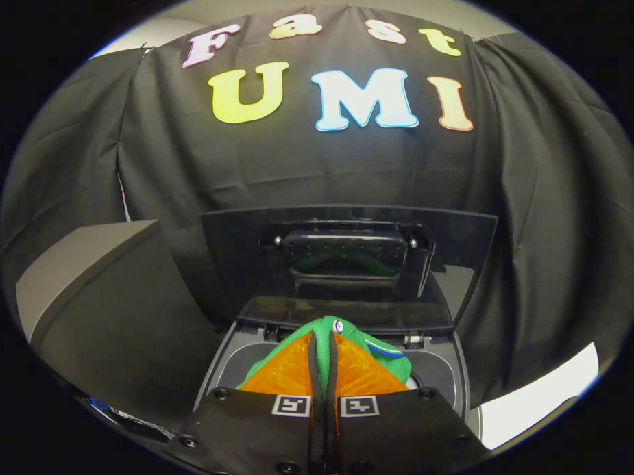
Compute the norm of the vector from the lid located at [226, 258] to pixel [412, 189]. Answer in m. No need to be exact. Close to 0.70m.
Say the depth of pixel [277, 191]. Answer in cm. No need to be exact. Depth: 80cm.
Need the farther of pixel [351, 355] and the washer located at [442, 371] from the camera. Looks like the washer located at [442, 371].
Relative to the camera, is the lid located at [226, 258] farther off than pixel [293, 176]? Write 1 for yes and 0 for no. 0
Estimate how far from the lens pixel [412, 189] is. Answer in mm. 754mm or so.
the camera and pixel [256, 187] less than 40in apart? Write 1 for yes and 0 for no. 1
